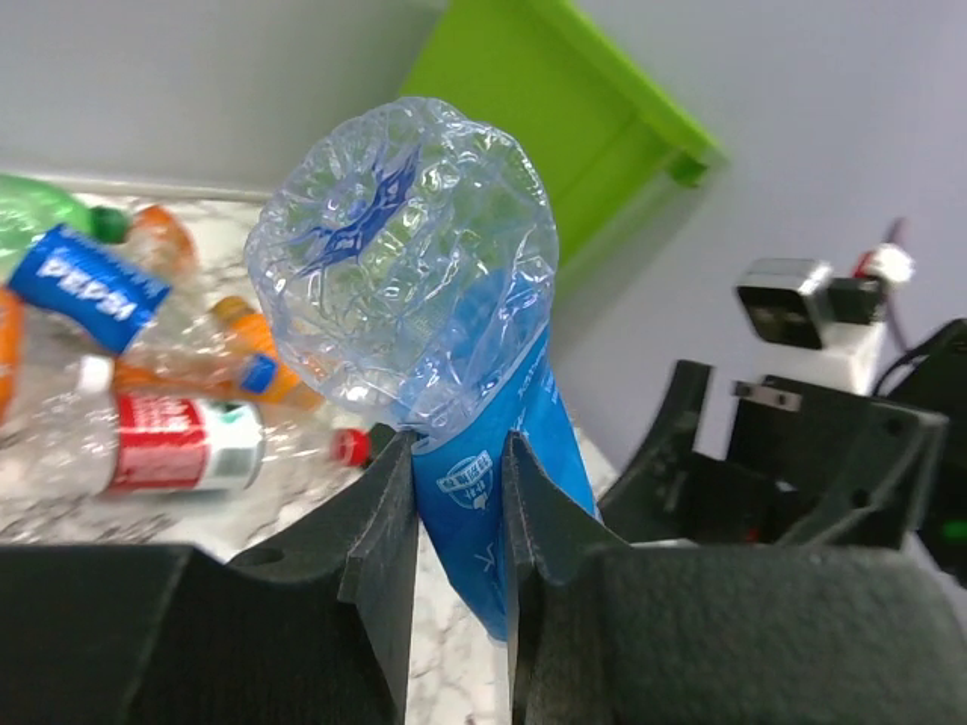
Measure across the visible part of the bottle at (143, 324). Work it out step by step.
Real span: about 6.3 cm
Endpoints: (124, 361), (166, 283)
Span in pixels = sqrt((166 - 124)^2 + (361 - 283)^2) = 89 px
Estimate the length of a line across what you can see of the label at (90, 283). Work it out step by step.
Real span: about 5.2 cm
Endpoints: (70, 318), (110, 250)
Span in pixels = sqrt((110 - 70)^2 + (318 - 250)^2) = 79 px
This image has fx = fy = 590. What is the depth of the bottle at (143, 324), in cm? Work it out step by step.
Depth = focal length * real span / span in pixels = 590 * 6.3 / 89 = 41.8 cm
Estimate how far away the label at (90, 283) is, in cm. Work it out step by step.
Depth = focal length * real span / span in pixels = 590 * 5.2 / 79 = 38.8 cm
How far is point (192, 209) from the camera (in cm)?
62.1
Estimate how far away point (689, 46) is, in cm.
71.6
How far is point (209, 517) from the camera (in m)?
0.412
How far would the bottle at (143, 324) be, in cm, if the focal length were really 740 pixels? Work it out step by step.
Depth = focal length * real span / span in pixels = 740 * 6.3 / 89 = 52.4 cm
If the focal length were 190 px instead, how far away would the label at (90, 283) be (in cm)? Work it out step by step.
Depth = focal length * real span / span in pixels = 190 * 5.2 / 79 = 12.5 cm
